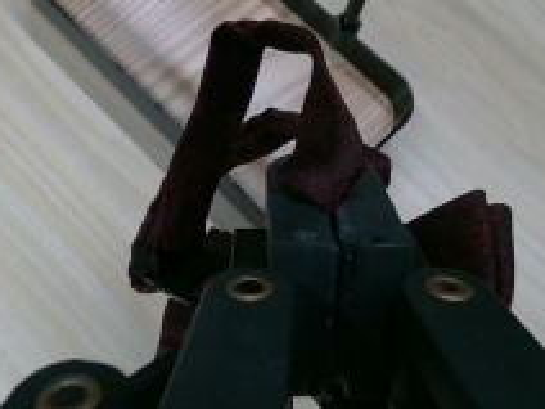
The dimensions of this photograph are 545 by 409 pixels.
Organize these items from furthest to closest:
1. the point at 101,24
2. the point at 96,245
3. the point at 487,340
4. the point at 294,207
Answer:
the point at 101,24 → the point at 96,245 → the point at 294,207 → the point at 487,340

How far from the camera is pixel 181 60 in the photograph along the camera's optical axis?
0.926 feet

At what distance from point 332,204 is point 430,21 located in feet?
0.869

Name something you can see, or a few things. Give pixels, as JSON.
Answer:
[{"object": "dark red bow tie", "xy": [237, 145]}]

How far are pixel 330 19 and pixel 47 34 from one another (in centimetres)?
14.9

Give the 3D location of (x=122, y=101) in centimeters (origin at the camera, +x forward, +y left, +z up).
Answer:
(28.2, 7.7, 5.3)

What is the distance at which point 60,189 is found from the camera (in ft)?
0.871

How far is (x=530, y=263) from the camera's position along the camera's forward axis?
0.284m

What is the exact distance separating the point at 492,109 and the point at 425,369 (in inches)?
10.69

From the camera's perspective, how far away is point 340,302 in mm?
83

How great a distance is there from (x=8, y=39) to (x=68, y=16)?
41 millimetres

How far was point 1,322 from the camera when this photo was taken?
9.65 inches

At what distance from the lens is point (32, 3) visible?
0.292 meters

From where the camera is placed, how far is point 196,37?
0.942ft

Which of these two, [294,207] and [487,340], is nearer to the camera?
[487,340]

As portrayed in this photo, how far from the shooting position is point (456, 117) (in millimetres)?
303

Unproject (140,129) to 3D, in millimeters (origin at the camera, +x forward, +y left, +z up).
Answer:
(279, 67, 38)

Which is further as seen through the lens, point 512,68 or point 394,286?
point 512,68
